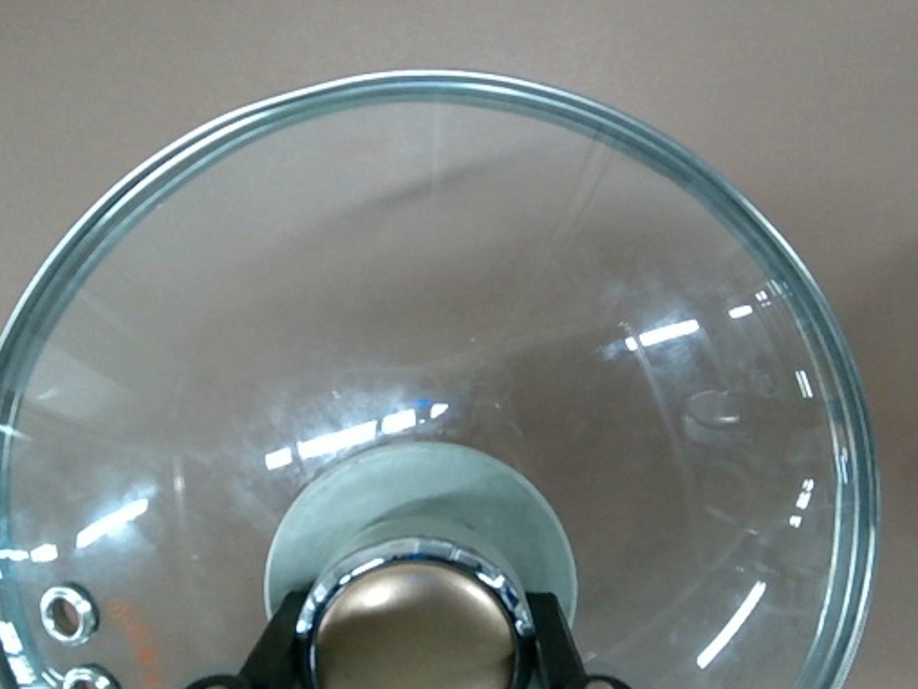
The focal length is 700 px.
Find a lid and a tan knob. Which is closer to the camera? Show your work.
Lid: pixel (179, 366), depth ≈ 19.1 cm
Tan knob: pixel (412, 641), depth ≈ 13.0 cm
Depths: 13.0 < 19.1
Closer: tan knob
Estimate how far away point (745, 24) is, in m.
0.32
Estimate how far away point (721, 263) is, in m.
0.19
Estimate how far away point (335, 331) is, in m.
0.20
